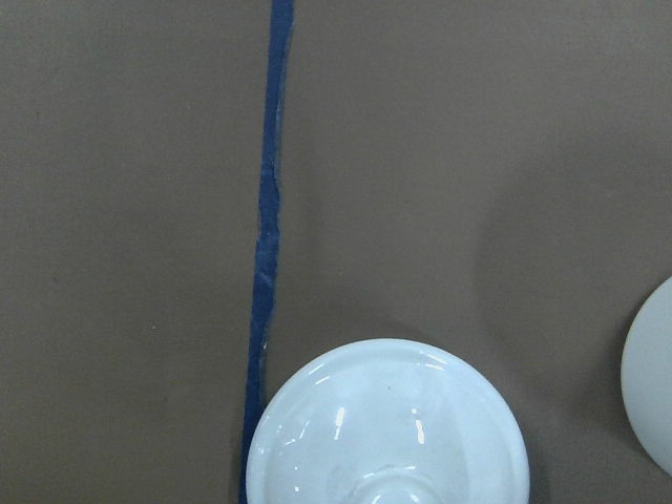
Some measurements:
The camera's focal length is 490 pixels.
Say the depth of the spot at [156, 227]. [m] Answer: 0.203 meters.
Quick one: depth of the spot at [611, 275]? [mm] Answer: 201 millimeters.
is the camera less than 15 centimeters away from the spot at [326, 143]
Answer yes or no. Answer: No.
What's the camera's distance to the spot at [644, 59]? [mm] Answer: 203 millimeters.
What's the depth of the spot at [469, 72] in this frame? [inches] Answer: 8.0 inches.
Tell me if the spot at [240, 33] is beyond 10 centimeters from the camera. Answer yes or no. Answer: Yes.
